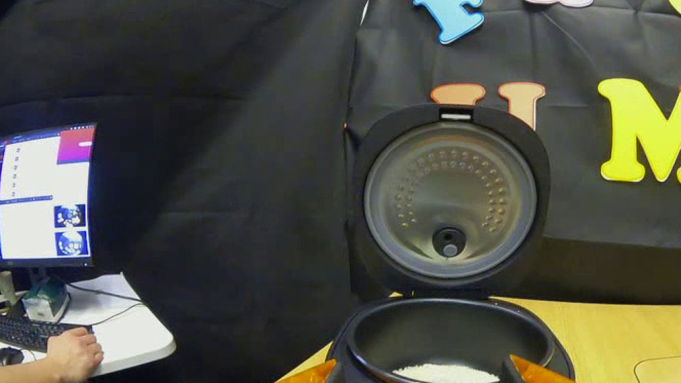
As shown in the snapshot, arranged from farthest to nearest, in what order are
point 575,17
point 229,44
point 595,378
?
point 229,44, point 575,17, point 595,378

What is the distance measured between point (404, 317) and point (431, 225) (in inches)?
4.76

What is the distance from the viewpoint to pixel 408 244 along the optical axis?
0.361 metres

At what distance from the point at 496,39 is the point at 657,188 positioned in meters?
0.612

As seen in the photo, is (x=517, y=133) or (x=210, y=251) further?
(x=210, y=251)

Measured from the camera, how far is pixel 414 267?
35.5 centimetres

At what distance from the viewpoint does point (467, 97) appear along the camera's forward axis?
2.569ft

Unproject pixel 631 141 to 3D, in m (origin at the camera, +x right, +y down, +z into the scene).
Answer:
(0.623, -0.157, 0.501)

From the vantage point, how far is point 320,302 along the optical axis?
95.1cm

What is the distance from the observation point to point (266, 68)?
0.883 meters

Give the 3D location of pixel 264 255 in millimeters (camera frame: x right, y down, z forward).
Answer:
(-222, 194, 889)

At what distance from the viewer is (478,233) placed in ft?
1.105

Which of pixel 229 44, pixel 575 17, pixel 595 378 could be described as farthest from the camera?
pixel 229 44

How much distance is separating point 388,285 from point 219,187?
0.632m

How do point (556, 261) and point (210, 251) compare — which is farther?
point (210, 251)

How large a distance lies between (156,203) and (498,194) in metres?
0.810

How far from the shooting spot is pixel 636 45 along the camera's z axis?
18.45 inches

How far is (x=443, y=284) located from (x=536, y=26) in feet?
2.703

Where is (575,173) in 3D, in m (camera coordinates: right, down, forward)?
(0.521, -0.064, 0.594)

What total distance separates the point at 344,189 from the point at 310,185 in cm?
11.0

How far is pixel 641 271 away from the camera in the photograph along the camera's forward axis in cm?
48.6

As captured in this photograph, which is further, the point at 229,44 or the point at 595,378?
the point at 229,44

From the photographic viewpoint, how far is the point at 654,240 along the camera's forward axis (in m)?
0.460
